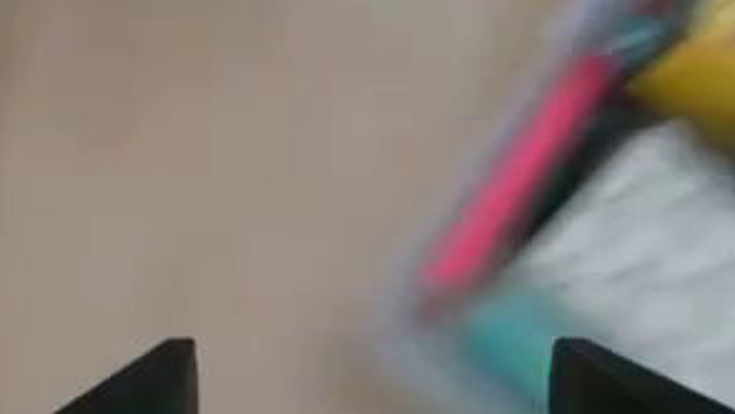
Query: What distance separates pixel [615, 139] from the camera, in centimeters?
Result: I'd estimate 23.3 cm.
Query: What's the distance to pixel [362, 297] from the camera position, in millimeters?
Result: Approximately 213 mm.
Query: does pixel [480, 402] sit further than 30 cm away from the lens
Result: No
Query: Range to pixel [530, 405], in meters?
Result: It's roughly 0.176 m from the lens.
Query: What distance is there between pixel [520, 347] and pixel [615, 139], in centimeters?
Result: That's roughly 8.3 cm.
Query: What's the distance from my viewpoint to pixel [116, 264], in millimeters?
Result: 200 mm or so.
